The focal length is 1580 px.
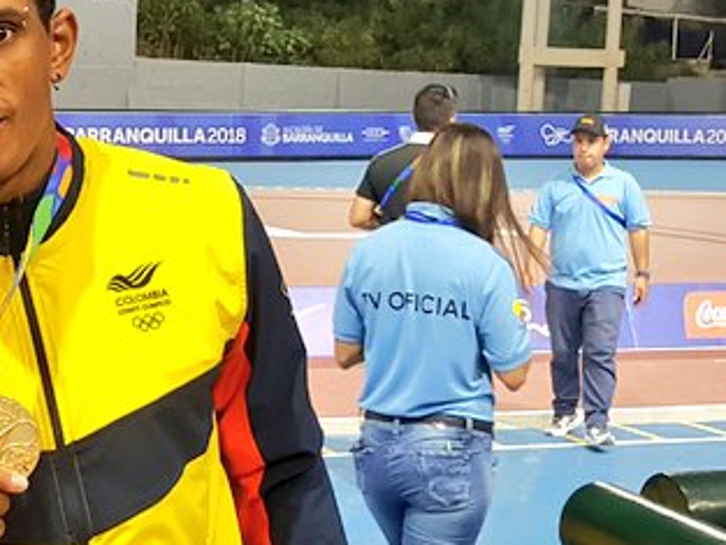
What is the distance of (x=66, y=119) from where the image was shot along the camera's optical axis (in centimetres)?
2562

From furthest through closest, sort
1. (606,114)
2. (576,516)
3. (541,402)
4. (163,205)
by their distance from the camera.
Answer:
(606,114), (541,402), (163,205), (576,516)

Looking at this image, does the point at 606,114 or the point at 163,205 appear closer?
the point at 163,205

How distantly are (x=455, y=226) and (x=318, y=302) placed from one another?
19.1 ft

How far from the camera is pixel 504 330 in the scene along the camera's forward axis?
209 inches

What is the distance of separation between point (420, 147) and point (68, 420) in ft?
13.5

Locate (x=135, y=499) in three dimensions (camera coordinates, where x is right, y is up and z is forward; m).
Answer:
(-0.30, -0.30, 2.08)

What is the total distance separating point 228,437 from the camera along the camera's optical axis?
2324 mm

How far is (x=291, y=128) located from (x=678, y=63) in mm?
23059

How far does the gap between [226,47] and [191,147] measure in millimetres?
14462

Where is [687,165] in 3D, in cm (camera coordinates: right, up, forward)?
(649, 216, 3324)

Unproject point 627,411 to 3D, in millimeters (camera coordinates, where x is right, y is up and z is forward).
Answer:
(1819, -974, 11379)

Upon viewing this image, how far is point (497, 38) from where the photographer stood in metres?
50.5

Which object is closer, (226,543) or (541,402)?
(226,543)

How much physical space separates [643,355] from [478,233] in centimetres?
825

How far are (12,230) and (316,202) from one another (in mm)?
22532

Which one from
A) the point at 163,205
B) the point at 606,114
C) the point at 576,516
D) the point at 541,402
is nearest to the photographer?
the point at 576,516

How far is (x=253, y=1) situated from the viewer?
47.6 m

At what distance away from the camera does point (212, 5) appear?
46.5m

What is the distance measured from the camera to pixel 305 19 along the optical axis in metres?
47.8

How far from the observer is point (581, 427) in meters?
10.5

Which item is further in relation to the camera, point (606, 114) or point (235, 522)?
point (606, 114)

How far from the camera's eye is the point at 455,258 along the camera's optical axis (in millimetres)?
5362
